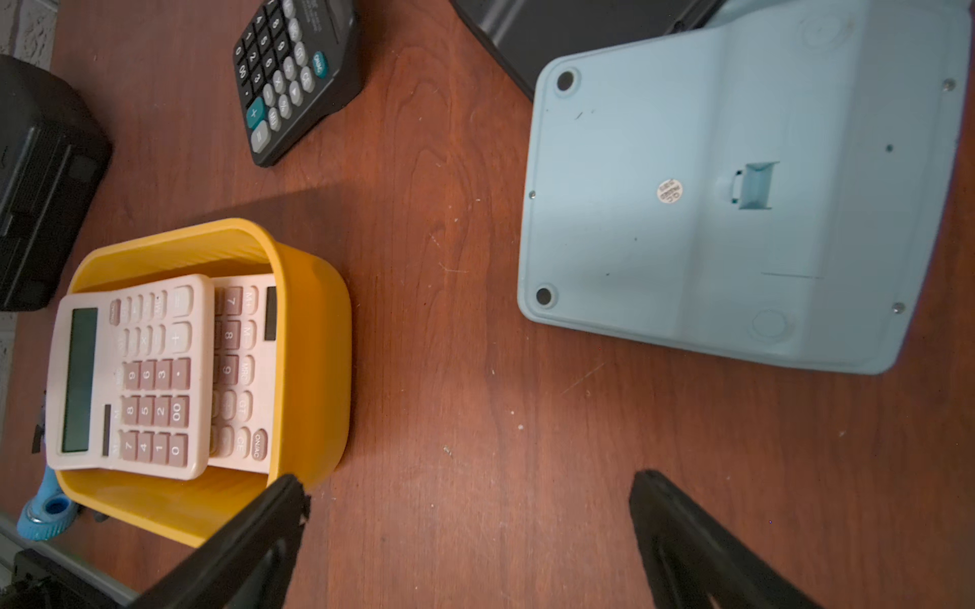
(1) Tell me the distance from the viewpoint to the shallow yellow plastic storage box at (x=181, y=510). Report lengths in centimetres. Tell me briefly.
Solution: Its depth is about 20.1 centimetres.
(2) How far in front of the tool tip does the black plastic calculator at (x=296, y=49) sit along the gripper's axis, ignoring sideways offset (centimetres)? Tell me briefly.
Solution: Approx. 22.6 centimetres.
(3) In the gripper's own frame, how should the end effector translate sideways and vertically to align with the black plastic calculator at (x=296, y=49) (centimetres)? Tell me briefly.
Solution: Move the gripper 12.6 centimetres left and 12.7 centimetres up.
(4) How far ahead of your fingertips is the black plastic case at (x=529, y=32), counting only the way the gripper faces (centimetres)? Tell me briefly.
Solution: 14.4 centimetres forward.
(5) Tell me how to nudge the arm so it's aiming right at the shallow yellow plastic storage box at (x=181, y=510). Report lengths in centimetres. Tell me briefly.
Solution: Slide 17.2 centimetres left and 10.7 centimetres down.
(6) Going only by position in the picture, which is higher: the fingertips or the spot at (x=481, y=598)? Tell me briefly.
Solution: The fingertips are higher in the picture.
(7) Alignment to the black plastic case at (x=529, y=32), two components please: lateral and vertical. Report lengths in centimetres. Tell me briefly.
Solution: Correction is 2.8 centimetres right and 12.2 centimetres up.
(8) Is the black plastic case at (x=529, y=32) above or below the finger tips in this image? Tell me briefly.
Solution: The black plastic case at (x=529, y=32) appears above the finger tips in the image.
